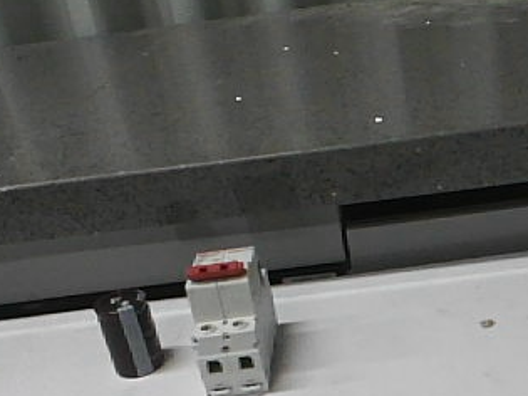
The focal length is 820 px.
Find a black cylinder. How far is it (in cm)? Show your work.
Position in the image: (123, 312)
Opposite edges: (116, 293), (143, 374)
Apparent span = √((143 − 116)² + (374 − 293)²) = 85 px
Real span ≈ 5.0 cm
Distance from the camera = focal length × real span ÷ apparent span = 820 × 5.0 ÷ 85 = 48.2 cm
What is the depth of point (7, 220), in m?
0.536
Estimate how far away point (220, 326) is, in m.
0.449
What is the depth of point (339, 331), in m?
0.510
